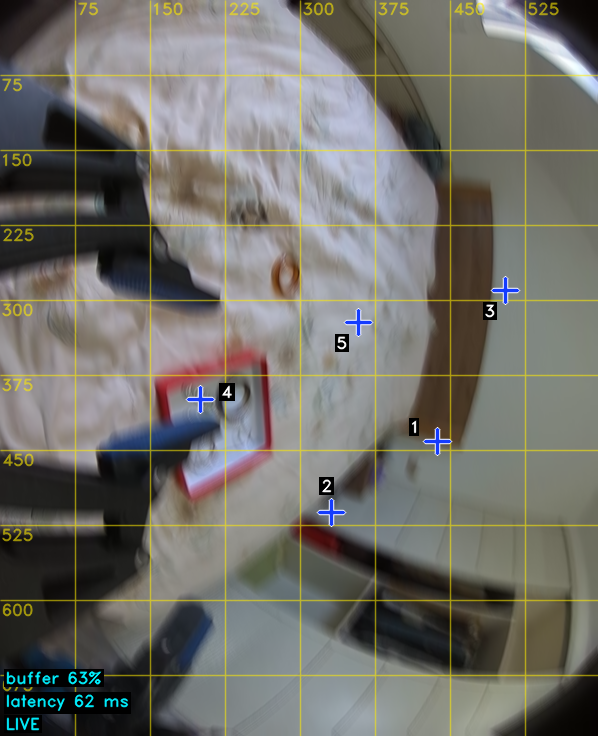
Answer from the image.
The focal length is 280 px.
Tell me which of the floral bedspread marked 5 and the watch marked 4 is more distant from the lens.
the floral bedspread
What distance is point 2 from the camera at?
1770 mm
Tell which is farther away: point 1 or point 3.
point 1
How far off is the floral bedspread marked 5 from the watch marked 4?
593 mm
